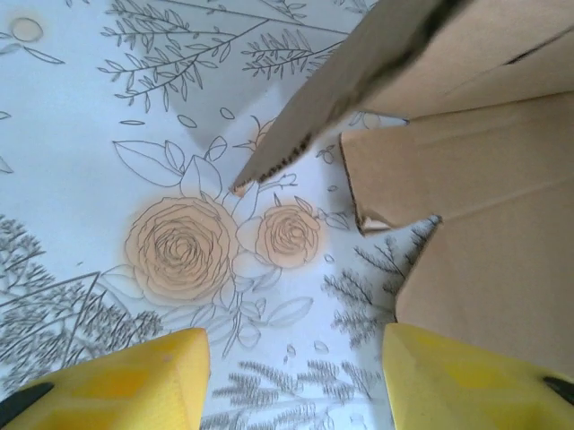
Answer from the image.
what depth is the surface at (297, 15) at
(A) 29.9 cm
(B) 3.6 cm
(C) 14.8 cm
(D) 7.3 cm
C

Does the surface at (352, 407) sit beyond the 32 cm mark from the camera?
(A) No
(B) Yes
A

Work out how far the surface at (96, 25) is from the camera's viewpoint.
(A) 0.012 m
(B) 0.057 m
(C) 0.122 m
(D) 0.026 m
C

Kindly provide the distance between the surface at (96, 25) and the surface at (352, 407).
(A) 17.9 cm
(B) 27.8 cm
A

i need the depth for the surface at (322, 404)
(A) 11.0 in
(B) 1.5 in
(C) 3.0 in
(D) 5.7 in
D

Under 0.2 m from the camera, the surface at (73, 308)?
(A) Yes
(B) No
A

